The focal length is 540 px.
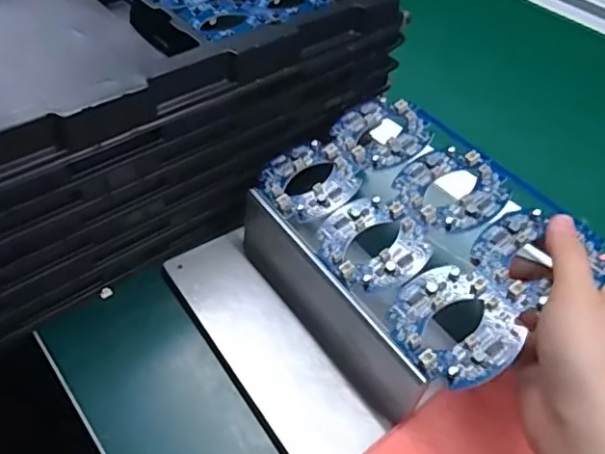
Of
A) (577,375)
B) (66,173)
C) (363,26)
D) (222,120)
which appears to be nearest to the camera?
(577,375)

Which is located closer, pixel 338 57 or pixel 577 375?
pixel 577 375

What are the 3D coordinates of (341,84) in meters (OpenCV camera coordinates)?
(0.032, -0.119, 0.451)

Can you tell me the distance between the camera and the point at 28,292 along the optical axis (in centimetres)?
34.4

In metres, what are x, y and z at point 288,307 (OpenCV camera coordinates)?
(-0.010, 0.057, 0.388)

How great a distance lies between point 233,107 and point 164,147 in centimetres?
5.7

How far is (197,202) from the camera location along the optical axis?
1.353ft

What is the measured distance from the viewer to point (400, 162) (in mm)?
383

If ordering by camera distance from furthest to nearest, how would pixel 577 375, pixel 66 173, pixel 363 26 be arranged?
pixel 363 26 > pixel 66 173 > pixel 577 375

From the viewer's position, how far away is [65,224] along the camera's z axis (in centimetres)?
33.2

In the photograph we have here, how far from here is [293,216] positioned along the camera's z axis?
1.215ft

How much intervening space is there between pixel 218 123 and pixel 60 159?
0.113 m

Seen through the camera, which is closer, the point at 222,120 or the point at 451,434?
the point at 451,434

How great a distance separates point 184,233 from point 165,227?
0.025 meters

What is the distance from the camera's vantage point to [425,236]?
348 millimetres

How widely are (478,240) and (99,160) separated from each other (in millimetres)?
236

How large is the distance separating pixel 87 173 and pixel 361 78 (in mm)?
250

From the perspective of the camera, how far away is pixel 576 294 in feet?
0.968

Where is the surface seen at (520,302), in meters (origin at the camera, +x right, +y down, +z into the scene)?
(0.122, 0.042, 0.317)

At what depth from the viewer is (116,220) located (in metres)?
0.361

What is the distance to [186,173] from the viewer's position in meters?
0.381

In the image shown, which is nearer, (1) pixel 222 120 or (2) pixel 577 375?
(2) pixel 577 375

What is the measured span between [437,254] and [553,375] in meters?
0.092
